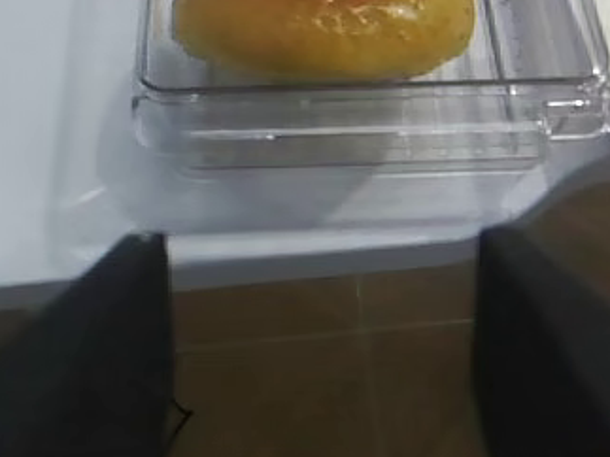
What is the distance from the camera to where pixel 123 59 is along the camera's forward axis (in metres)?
0.315

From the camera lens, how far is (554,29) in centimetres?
31.2

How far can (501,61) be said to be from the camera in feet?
1.035

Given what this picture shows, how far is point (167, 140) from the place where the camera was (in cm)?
24.9

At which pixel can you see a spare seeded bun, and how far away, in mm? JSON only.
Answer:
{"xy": [327, 0], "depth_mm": 246}

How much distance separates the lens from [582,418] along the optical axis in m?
0.083

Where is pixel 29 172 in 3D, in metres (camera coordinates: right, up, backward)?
(-0.088, 0.018, -0.295)

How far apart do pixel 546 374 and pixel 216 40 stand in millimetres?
182

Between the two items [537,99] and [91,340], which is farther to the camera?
[537,99]

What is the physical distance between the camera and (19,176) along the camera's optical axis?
295mm

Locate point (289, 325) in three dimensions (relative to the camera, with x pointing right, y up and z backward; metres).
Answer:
(-0.018, -0.115, -1.131)

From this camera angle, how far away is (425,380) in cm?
110.3

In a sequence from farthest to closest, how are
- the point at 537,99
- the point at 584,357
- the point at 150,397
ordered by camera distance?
the point at 537,99 > the point at 150,397 > the point at 584,357

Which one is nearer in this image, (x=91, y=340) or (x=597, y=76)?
(x=91, y=340)

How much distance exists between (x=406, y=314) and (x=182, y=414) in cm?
28.8

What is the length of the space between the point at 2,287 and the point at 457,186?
14.2 centimetres

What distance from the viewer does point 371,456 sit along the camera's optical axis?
3.503ft
